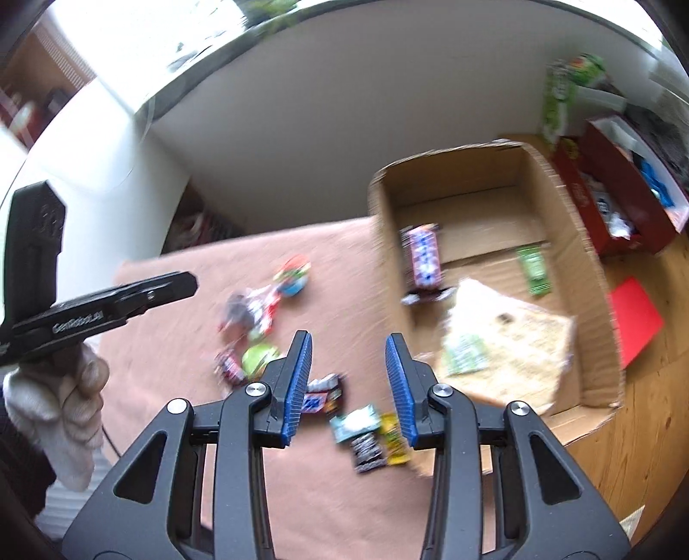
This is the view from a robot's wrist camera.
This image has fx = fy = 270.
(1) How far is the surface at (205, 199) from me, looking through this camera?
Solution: Approx. 33.6 inches
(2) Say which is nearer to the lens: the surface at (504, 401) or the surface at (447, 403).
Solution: The surface at (447, 403)
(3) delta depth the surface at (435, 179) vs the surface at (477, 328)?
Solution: Approx. 2.8 inches
